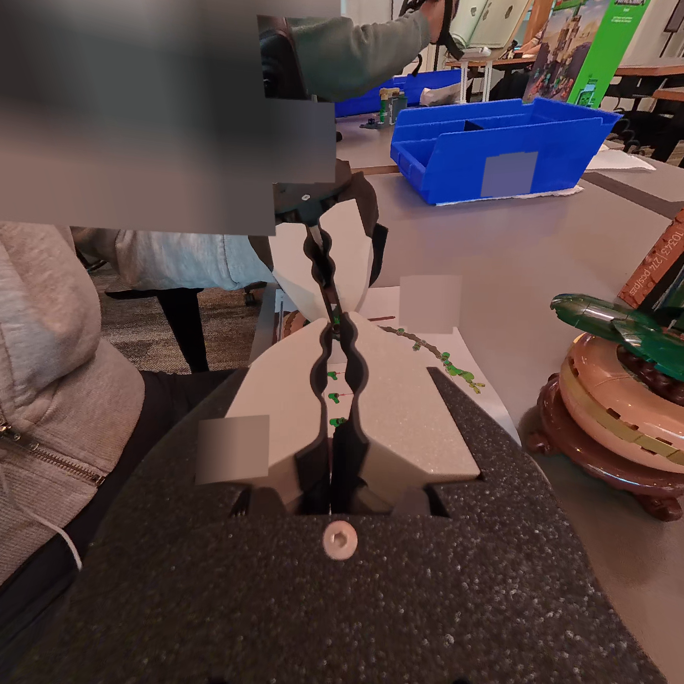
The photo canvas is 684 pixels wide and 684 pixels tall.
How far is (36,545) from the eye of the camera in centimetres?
20.3

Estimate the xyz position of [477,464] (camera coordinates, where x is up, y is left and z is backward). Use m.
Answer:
(-0.028, -0.031, -0.065)

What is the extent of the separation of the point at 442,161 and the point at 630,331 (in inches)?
16.26

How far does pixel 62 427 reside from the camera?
0.714 feet

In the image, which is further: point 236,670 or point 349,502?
point 349,502

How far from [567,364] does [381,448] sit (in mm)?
149

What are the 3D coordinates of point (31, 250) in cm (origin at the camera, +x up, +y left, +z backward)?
(6.4, 21.7, -20.0)

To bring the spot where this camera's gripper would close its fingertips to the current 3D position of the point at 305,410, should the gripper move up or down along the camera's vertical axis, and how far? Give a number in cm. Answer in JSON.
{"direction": "down", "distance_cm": 2.9}

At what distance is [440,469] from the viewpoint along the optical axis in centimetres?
6.4

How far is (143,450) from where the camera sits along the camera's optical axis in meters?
0.28

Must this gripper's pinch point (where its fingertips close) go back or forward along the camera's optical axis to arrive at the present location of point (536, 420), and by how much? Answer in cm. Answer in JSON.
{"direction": "forward", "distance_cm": 6.0}

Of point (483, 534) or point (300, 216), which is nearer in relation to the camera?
point (483, 534)

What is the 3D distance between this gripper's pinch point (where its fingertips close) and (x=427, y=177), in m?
0.41

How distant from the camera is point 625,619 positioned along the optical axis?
13.1 centimetres

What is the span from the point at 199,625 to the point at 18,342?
233 millimetres

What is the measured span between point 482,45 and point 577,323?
1121 mm

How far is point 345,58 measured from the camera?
2.058 feet

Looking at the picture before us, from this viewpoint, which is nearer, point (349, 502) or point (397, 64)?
point (349, 502)

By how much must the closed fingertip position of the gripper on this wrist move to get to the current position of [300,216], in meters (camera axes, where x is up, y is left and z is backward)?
(0.078, 0.028, -0.060)

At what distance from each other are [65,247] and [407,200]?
0.48 meters

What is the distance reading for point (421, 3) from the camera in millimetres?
674

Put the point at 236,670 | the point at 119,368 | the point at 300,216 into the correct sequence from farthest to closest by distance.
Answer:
the point at 119,368 → the point at 300,216 → the point at 236,670

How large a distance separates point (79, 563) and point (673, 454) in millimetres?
372

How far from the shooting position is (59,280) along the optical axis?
0.691 feet

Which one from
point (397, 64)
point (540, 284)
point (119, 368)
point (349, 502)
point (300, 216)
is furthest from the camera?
point (397, 64)

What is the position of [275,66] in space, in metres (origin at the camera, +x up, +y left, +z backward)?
(0.152, 0.037, -0.158)

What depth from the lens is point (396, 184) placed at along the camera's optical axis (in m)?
0.58
